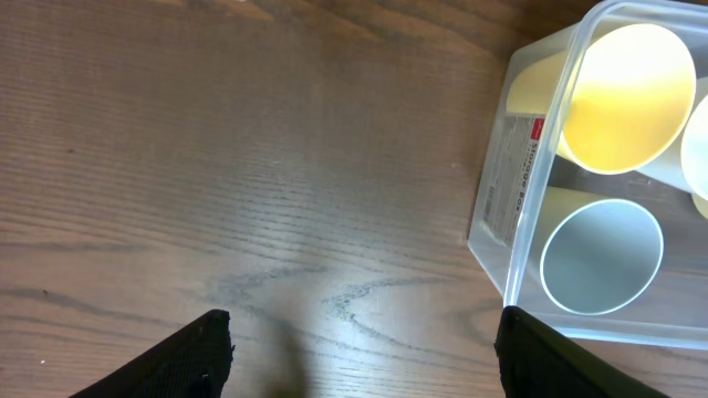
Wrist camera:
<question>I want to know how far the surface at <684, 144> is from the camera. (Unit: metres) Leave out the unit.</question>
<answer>0.201</answer>
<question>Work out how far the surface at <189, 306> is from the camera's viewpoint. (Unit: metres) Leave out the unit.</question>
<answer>0.300</answer>
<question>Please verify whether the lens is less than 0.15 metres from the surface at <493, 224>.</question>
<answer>no</answer>
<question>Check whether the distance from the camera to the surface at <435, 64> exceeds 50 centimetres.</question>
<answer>no</answer>
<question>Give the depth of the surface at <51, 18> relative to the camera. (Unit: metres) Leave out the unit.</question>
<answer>0.238</answer>
